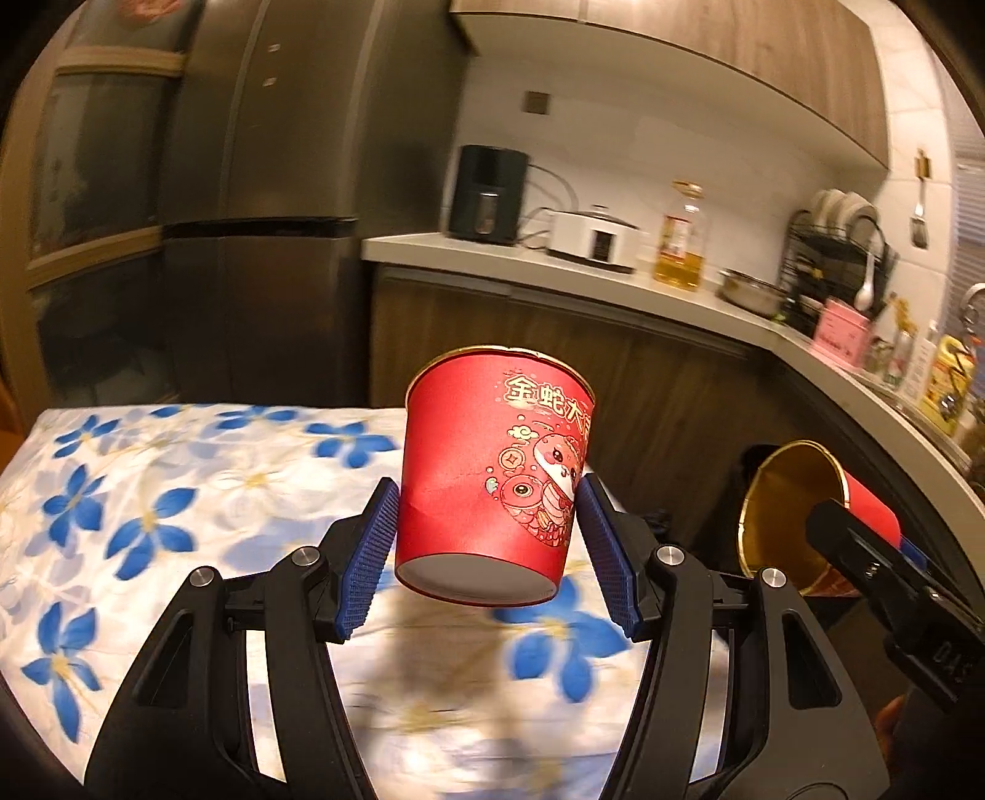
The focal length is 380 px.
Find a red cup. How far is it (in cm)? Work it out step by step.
Pixel: (497, 420)
Opposite edges: (403, 464), (574, 488)
Apparent span = √((574 - 403)² + (488 - 464)²) = 173 px
True span ≈ 5.6 cm
Depth = focal length × true span / apparent span = 380 × 5.6 / 173 = 12.3 cm
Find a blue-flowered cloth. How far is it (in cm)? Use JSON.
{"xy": [514, 704], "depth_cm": 15.8}
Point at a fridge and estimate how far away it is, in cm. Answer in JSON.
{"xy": [313, 115], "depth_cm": 54.3}
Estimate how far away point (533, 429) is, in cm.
12.0
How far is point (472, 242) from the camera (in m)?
0.995
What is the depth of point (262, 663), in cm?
14.3
